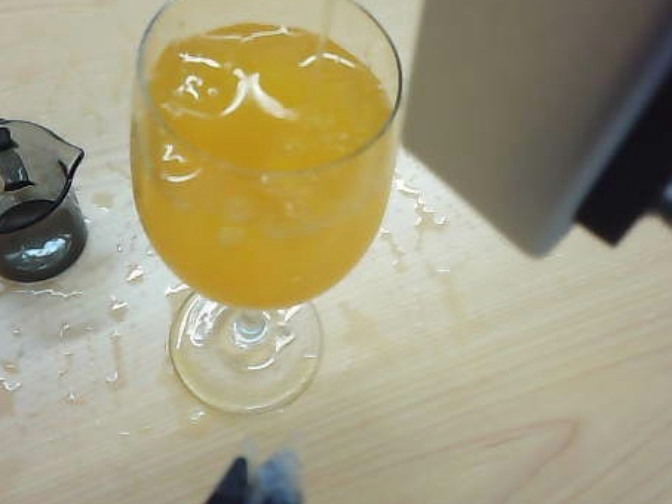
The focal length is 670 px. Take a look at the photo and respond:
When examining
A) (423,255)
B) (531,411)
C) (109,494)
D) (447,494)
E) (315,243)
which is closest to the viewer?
(315,243)

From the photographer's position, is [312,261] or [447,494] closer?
[312,261]

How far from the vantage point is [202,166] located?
0.16m

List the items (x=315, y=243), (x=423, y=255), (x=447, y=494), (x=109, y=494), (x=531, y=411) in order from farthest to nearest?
(x=423, y=255) > (x=531, y=411) > (x=447, y=494) > (x=109, y=494) > (x=315, y=243)

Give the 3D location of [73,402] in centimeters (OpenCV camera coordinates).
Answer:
(-12.0, 6.9, 31.1)

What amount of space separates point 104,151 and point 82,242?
0.198 feet

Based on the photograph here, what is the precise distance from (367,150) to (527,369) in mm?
224

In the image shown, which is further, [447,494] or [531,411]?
[531,411]

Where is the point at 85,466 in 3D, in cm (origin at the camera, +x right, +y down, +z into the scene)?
(-11.0, 9.4, 30.0)

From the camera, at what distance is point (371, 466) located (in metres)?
0.32

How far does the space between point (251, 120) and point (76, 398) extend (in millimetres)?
195

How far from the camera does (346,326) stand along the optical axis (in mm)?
347

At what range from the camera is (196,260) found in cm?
18.3

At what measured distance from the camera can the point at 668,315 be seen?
37.8 centimetres

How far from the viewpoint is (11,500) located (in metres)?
0.29

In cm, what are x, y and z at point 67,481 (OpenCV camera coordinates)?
(-11.7, 9.9, 29.7)

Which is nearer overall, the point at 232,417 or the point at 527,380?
the point at 232,417

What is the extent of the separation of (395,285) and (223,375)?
0.10m

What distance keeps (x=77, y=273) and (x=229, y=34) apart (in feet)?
0.66

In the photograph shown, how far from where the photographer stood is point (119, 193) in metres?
0.36

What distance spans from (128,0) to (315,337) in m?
0.25

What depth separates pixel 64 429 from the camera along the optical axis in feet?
1.00

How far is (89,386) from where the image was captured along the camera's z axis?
1.035ft
